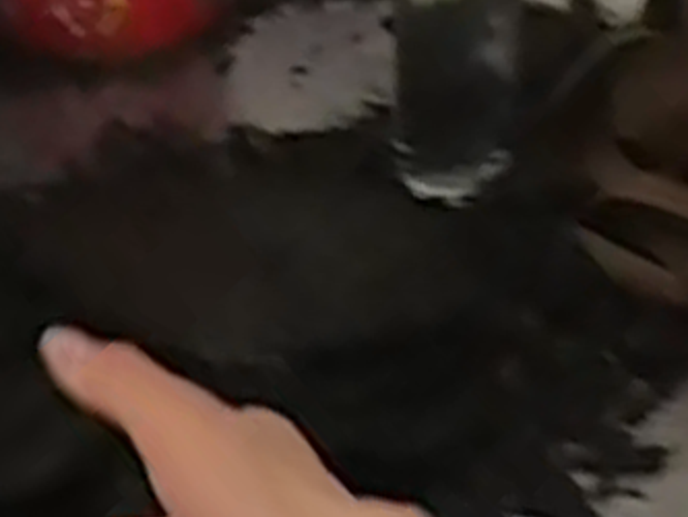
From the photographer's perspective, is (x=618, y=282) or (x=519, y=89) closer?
(x=618, y=282)

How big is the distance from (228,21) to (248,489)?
603mm

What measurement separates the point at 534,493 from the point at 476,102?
255 mm

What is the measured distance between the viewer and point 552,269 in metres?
0.747

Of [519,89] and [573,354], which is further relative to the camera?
[519,89]

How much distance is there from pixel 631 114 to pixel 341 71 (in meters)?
0.208

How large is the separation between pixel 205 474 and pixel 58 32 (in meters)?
0.569

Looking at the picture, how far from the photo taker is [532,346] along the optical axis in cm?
72.0

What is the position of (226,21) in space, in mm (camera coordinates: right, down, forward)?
(-74, -149, 989)

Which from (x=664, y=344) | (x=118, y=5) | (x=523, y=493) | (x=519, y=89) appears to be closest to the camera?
(x=523, y=493)

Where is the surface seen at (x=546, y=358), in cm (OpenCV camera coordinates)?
(9.2, 4.5, 71.7)

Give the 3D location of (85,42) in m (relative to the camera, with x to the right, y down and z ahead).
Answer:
(-0.155, -0.130, 0.950)

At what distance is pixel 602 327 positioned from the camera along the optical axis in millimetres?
736

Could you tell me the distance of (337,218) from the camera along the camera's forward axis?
29.16 inches

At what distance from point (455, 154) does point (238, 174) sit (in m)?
0.125

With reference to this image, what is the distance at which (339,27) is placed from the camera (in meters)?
0.999

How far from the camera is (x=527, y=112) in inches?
33.03

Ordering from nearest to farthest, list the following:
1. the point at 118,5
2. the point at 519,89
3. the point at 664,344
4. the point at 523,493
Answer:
the point at 523,493, the point at 664,344, the point at 519,89, the point at 118,5

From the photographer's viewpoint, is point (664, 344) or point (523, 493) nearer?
point (523, 493)

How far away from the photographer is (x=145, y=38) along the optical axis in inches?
37.28

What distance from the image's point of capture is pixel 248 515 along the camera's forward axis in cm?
42.7

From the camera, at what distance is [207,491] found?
434 millimetres

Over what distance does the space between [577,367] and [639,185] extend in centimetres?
12.3
